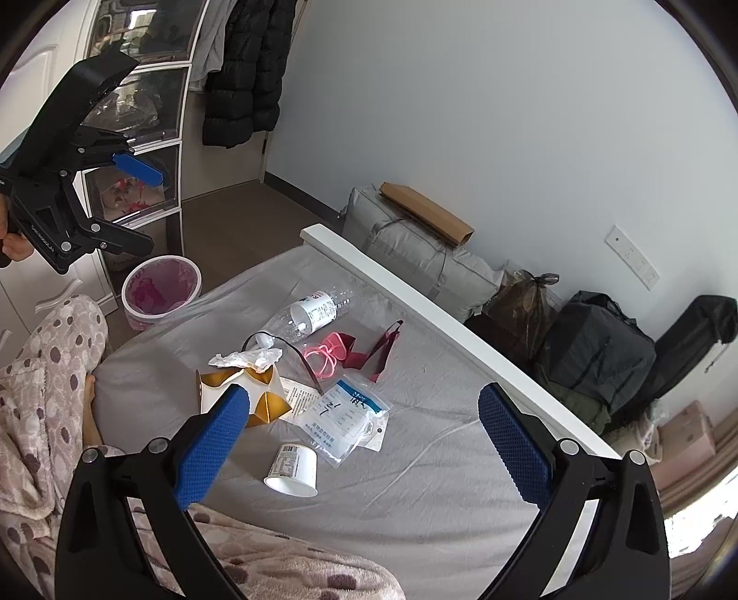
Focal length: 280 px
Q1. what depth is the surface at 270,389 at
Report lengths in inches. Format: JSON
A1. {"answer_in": 15.8}

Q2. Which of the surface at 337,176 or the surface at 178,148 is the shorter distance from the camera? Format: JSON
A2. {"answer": "surface at 178,148"}

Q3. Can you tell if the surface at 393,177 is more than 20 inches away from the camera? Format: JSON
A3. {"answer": true}

